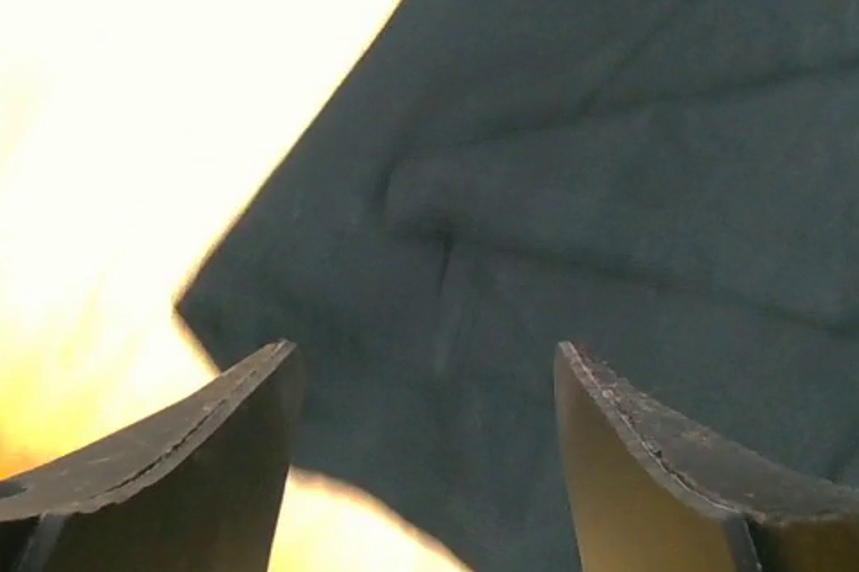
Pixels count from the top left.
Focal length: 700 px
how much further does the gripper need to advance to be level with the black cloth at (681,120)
The black cloth at (681,120): 11.1 cm.
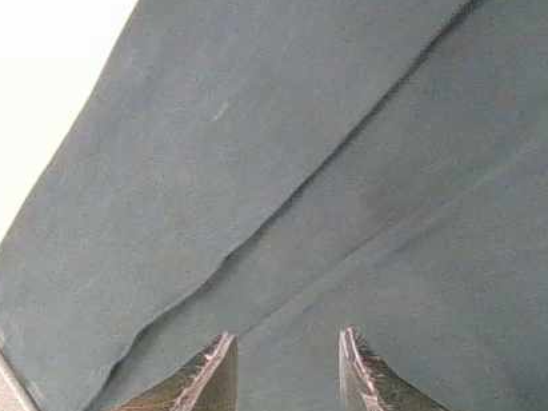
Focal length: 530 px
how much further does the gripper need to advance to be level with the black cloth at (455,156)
The black cloth at (455,156): 7.7 cm.
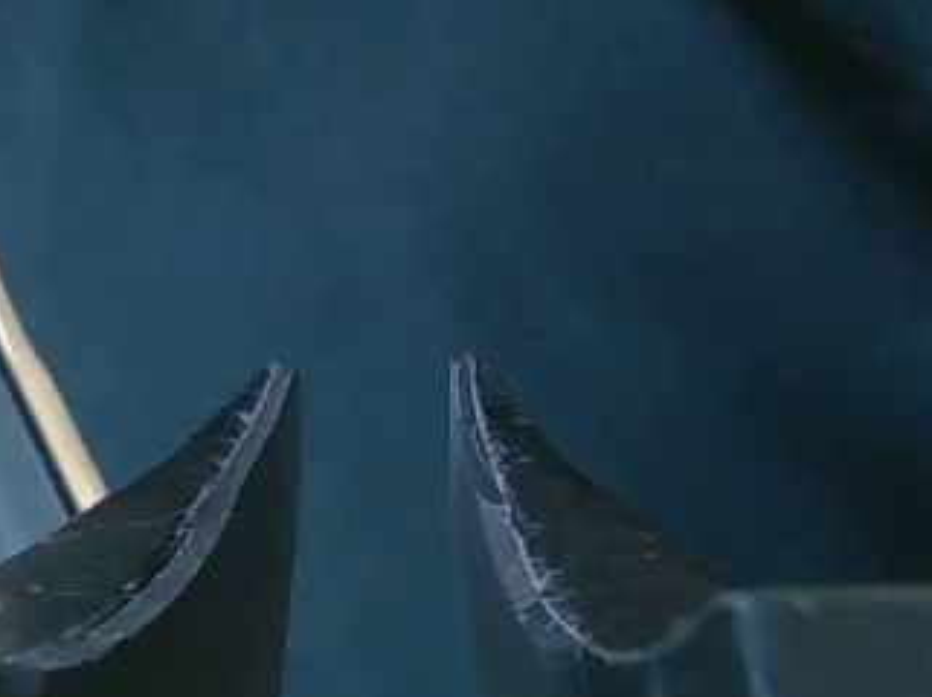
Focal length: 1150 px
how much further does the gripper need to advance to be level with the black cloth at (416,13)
The black cloth at (416,13): 9.7 cm.
